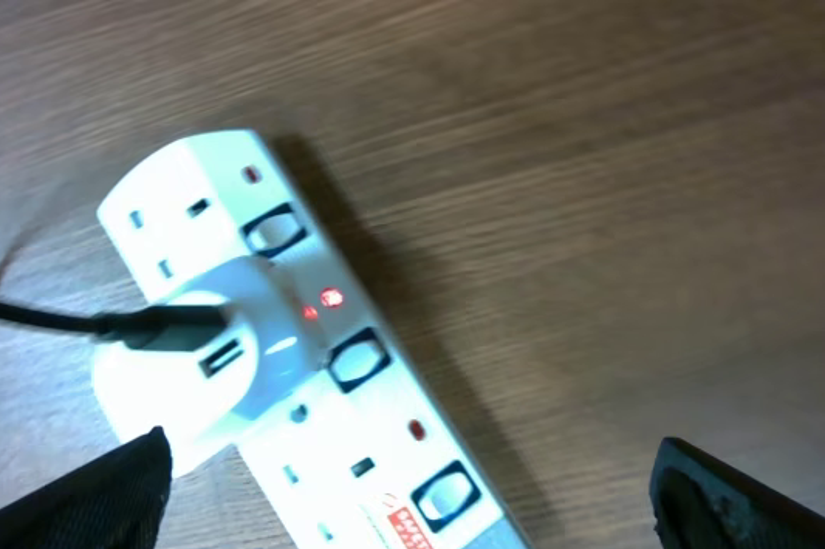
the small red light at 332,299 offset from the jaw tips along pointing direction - 84 mm
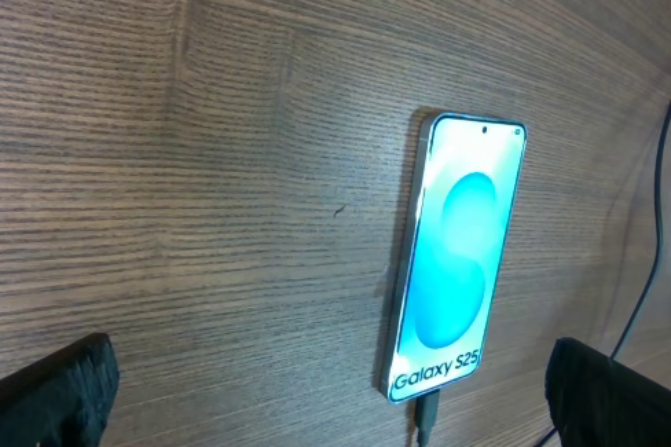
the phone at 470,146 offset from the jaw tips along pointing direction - 126 mm
